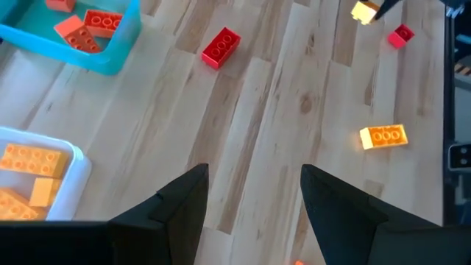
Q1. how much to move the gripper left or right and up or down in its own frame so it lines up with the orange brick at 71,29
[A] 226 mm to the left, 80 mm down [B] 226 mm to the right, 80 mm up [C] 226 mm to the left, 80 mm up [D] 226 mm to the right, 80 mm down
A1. [C]

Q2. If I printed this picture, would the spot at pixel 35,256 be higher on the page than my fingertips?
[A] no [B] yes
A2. [A]

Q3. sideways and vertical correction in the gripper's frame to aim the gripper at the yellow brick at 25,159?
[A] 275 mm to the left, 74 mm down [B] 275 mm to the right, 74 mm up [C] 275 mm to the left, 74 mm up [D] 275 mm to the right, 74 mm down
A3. [A]

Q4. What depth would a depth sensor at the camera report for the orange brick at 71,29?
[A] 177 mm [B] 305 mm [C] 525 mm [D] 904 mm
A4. [B]

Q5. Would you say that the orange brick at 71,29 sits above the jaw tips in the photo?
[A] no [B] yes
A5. [B]

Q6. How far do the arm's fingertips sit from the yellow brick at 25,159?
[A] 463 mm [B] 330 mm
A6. [B]

